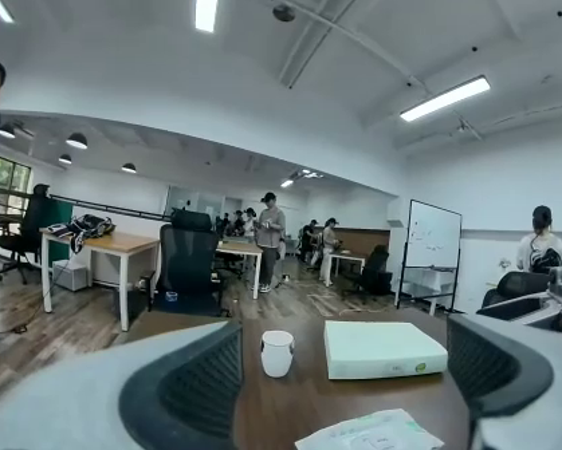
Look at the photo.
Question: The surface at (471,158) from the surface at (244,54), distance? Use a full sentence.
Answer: In the real scene, the surface at (471,158) and the surface at (244,54) are separated by 4.1 meters, point to point.

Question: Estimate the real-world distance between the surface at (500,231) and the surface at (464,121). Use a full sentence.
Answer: The vector from the surface at (500,231) to the surface at (464,121) has a length of 1.8 meters.

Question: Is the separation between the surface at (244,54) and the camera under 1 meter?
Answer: no

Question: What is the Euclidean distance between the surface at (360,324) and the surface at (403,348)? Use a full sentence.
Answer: Going straight from the surface at (360,324) to the surface at (403,348) covers 0.2 meters.

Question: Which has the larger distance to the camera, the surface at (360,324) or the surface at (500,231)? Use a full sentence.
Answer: Between the surface at (360,324) and the surface at (500,231), the object deeper in the scene is the surface at (500,231).

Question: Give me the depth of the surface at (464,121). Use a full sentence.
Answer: From the lens, the surface at (464,121) is about 1.9 meters away.

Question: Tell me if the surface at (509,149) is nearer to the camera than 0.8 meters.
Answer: no

